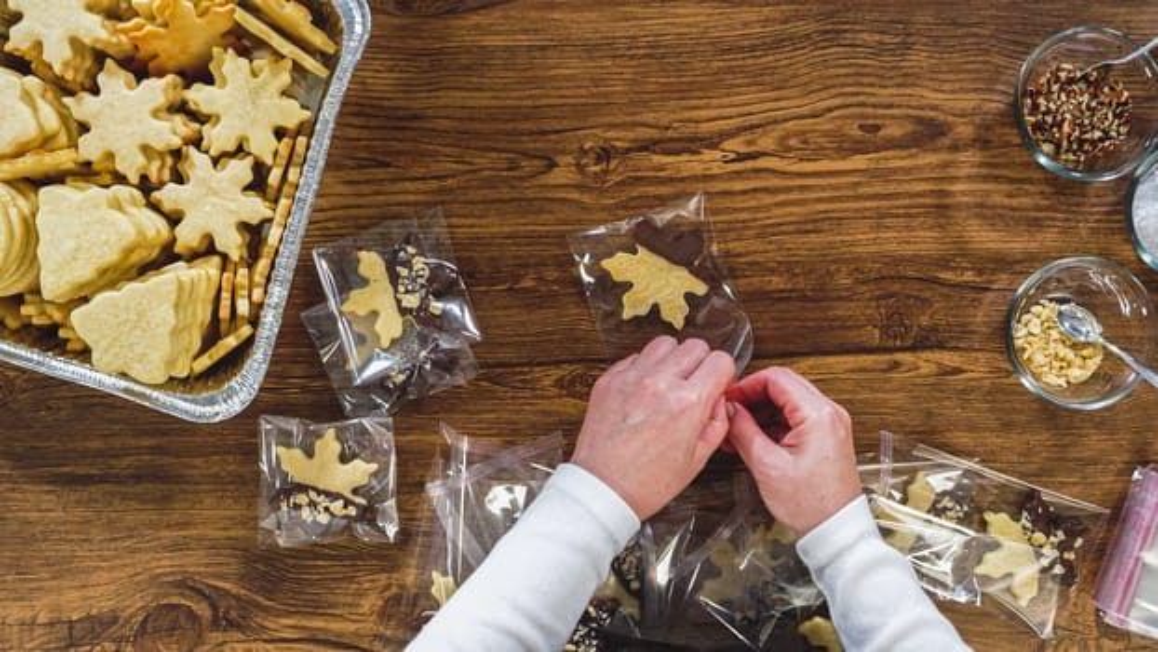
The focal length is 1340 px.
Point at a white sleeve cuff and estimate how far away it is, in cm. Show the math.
Pixel: (598, 502)
Endpoints: (559, 466), (633, 535)
Size in the image = sqrt((633 - 559)^2 + (535 - 466)^2) = 101 px
Actual size: about 6.4 cm
Distance = focal length * actual size / size in the image = 1340 * 6.4 / 101 = 84.9 cm
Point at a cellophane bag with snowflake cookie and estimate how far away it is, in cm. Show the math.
Pixel: (661, 282)
Endpoints: (570, 235), (751, 330)
Size in the image = sqrt((751 - 570)^2 + (330 - 235)^2) = 204 px
Actual size: about 13.6 cm
Distance = focal length * actual size / size in the image = 1340 * 13.6 / 204 = 89.3 cm
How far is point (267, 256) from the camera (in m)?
0.78
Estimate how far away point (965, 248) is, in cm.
90.3
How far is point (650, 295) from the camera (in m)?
0.89
